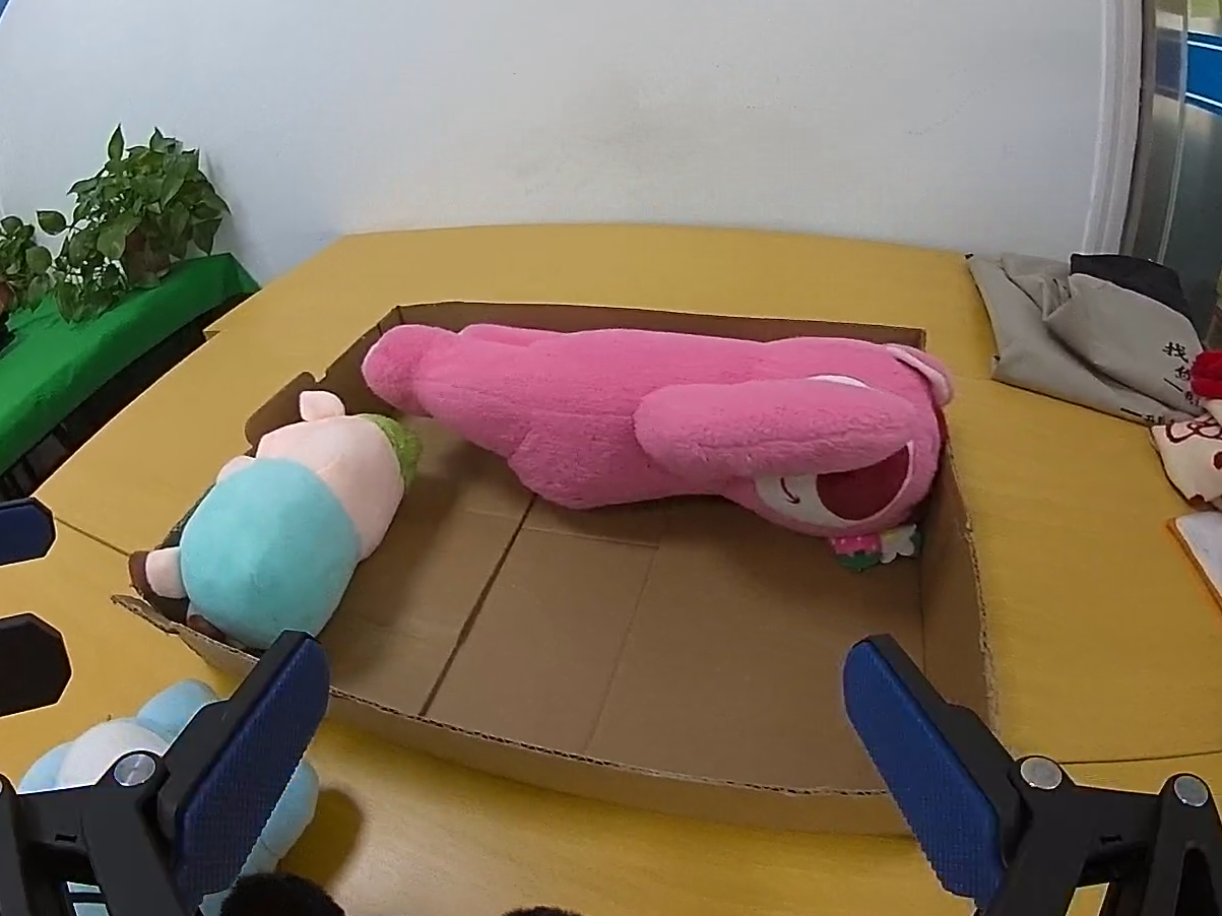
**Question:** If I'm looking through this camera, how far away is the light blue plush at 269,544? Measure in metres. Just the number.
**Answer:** 0.285

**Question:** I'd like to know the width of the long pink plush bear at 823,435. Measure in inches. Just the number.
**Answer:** 4.0

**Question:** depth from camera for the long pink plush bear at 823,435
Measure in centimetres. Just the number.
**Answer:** 28.5

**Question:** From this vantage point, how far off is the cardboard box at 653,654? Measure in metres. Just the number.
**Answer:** 0.328

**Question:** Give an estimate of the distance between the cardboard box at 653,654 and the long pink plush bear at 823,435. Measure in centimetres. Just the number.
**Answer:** 14.7

